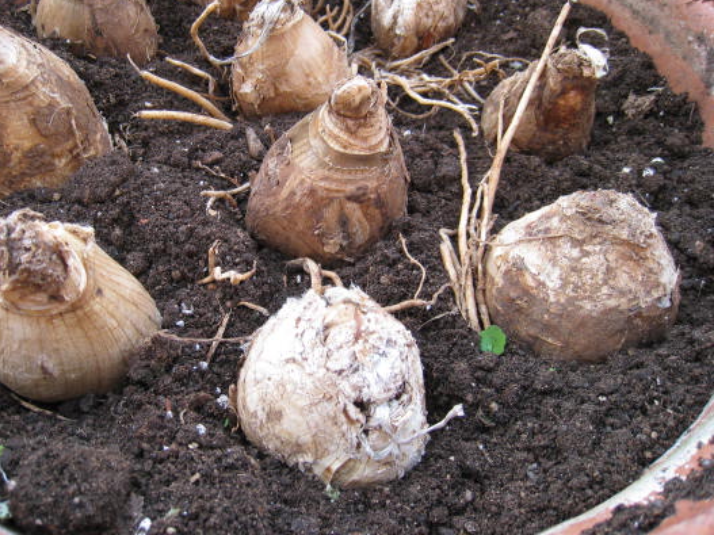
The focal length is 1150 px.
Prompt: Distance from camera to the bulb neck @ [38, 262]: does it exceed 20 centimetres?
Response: Yes

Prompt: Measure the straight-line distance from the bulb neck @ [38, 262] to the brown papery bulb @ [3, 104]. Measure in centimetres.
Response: 10.9 centimetres

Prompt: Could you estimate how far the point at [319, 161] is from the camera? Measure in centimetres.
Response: 47.1 centimetres

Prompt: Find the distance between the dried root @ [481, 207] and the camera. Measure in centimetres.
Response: 53.4 centimetres

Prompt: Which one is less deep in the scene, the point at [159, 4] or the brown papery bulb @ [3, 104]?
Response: The brown papery bulb @ [3, 104]

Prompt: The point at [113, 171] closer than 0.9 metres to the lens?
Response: Yes

